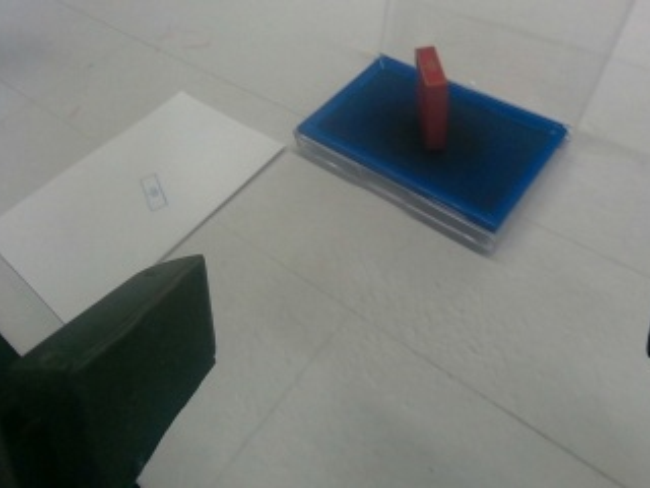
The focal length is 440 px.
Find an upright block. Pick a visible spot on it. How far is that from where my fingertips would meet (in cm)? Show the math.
Where the fingertips would meet: pixel (423, 277), depth ≈ 11.2 cm
Upright block: pixel (429, 96), depth ≈ 21.2 cm
Ahead = object depth − fingertip depth = 21.2 − 11.2 = 10.0 cm
Right of the fingertips ≈ 1.1 cm
Down from the fingertips ≈ -8.0 cm
Straight-line distance = √(ahead² + right² + down²) = √(10.0² + 1.1² + (-8.0)²) = 12.9 cm
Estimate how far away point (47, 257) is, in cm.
24.0
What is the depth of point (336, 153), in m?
0.252
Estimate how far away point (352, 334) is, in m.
0.203
